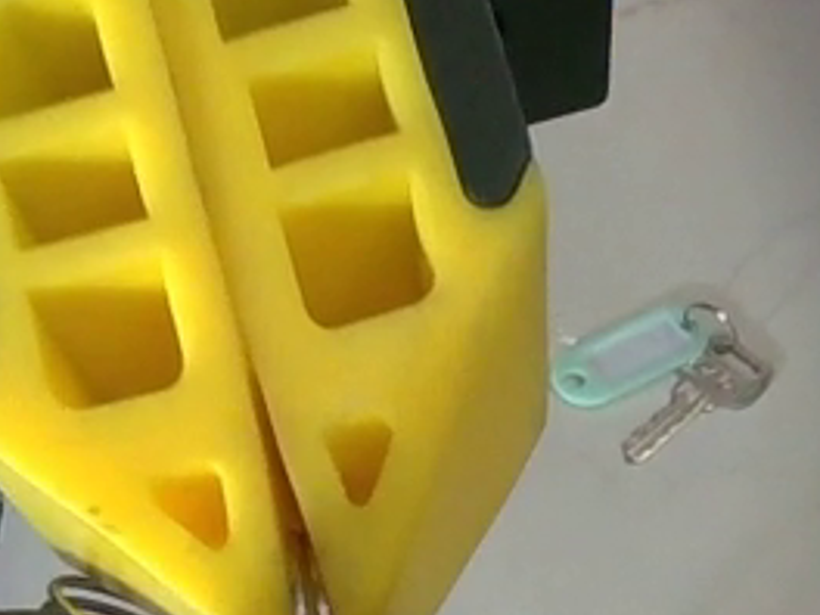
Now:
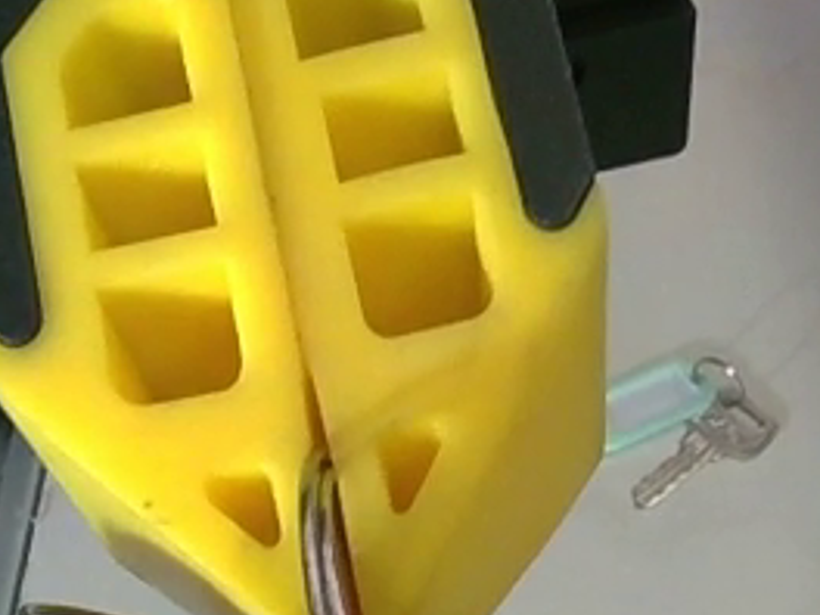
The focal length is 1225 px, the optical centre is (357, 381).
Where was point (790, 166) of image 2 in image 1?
[781, 99]
